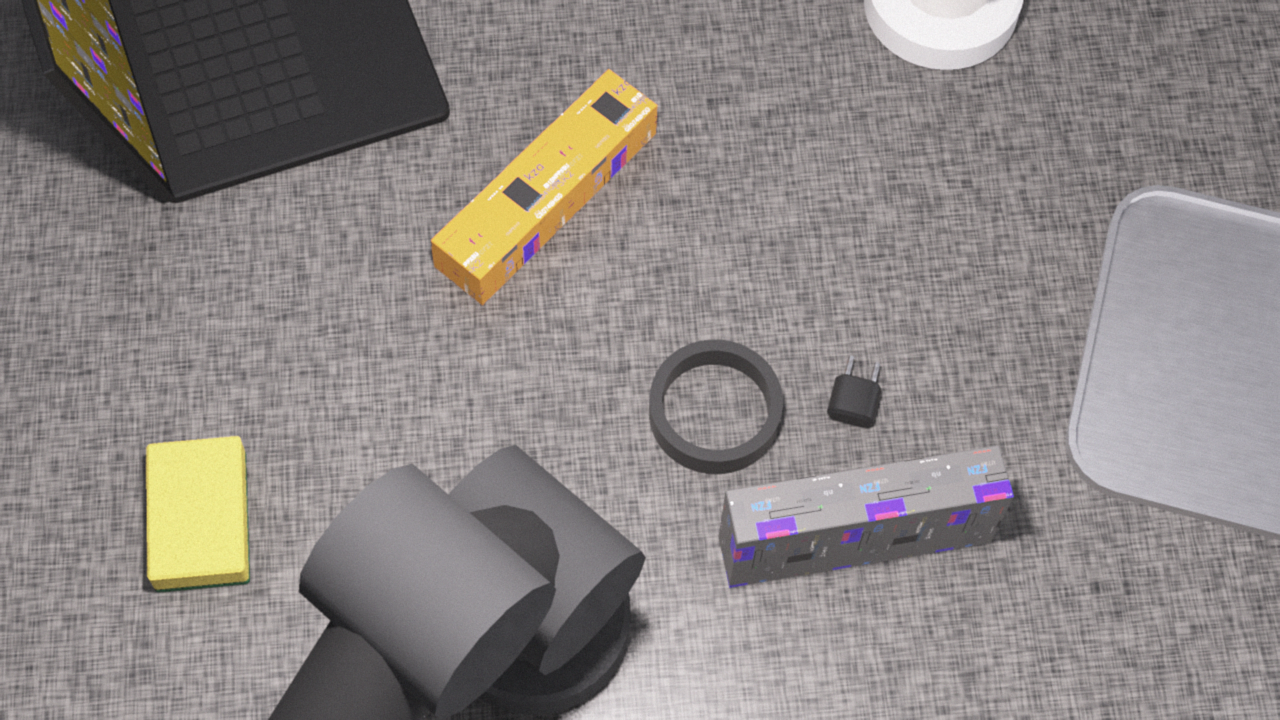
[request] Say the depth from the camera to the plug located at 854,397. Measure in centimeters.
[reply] Around 148 centimeters.
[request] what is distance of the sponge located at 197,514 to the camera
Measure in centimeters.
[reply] Around 142 centimeters.
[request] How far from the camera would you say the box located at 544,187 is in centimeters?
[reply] Around 152 centimeters.
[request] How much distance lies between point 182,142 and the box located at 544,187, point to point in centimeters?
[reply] Around 28 centimeters.
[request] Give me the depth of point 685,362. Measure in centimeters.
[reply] Around 149 centimeters.
